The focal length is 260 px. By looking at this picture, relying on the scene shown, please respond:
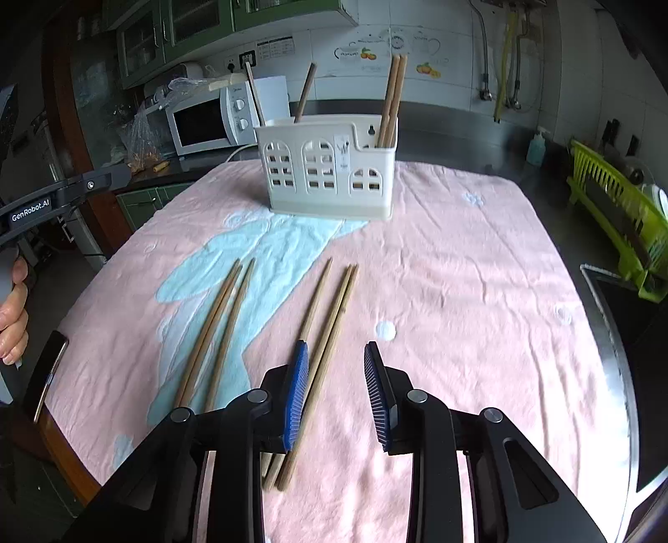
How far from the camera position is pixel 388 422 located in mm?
71

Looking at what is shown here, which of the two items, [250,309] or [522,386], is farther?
[250,309]

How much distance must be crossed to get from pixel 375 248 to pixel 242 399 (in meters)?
0.26

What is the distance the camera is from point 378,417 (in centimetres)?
8.1

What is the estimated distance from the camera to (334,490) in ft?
0.46

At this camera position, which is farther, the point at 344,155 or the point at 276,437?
the point at 344,155

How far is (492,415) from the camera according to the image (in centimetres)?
6.2

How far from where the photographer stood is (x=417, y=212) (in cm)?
37.2

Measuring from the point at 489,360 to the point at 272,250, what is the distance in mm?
280

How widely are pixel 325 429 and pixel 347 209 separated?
11.18 inches

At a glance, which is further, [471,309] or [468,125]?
[468,125]

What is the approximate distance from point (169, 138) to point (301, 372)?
134.7 cm

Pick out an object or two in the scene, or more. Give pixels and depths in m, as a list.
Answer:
- holder (328, 168): 0.316 m
- towel (459, 272): 0.275 m

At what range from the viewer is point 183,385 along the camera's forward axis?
200 mm

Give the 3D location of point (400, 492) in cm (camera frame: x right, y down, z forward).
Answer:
(4.8, 14.7, 13.3)

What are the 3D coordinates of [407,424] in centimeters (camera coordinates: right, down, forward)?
(2.3, 4.4, 7.0)

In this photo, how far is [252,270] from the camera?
30.0 centimetres

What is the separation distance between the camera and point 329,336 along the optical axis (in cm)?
23.2
